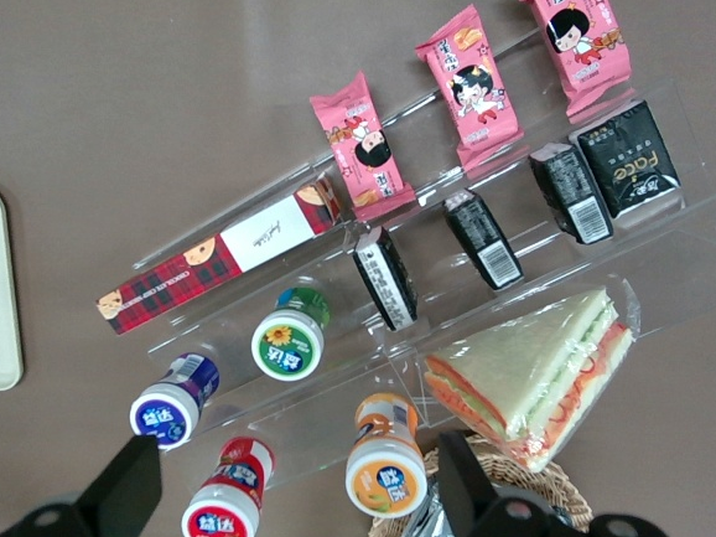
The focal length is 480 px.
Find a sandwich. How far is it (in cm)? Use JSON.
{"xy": [522, 381], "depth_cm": 29.0}
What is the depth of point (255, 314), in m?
0.512
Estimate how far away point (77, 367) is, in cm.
60.2
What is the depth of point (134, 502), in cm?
12.1
